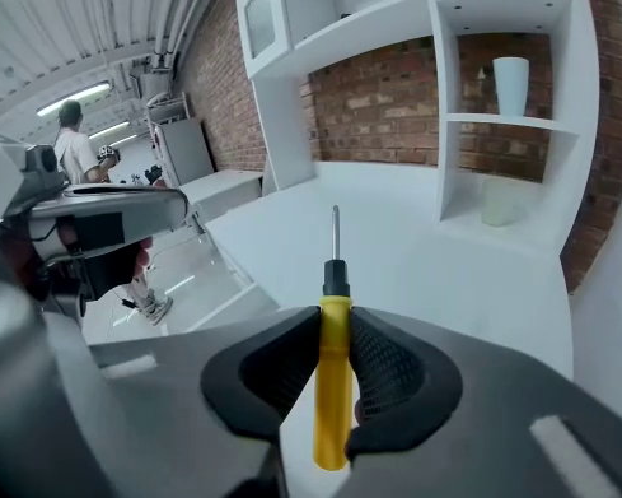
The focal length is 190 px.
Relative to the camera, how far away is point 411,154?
62.1 cm

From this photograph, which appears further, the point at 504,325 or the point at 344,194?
the point at 344,194

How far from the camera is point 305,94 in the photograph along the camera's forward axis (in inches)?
31.97

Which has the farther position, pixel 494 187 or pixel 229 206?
pixel 229 206

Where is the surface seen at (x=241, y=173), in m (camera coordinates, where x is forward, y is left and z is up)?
(1.673, 0.668, 0.679)

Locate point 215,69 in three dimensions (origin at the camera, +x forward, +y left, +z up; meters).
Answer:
(1.288, 0.995, 1.648)

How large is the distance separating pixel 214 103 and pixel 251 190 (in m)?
1.278

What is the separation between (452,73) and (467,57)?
26.9 cm

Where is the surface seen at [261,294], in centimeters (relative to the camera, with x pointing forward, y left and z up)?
(48.7, 12.5, -11.6)

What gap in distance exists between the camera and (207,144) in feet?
7.777

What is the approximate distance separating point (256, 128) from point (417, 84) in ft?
4.032

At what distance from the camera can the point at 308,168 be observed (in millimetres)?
950

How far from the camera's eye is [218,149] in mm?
2143

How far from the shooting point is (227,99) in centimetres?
141.5

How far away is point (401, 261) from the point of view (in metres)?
0.348

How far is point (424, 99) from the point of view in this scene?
18.27 inches

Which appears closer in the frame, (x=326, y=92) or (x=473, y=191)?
(x=473, y=191)

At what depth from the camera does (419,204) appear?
0.507 metres

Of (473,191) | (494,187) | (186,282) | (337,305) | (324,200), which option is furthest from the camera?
(186,282)

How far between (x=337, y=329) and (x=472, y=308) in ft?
0.835

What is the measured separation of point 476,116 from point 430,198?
12.86 inches

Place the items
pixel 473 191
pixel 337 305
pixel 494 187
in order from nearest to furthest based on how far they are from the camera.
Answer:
1. pixel 337 305
2. pixel 494 187
3. pixel 473 191

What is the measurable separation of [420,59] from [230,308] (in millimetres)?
937
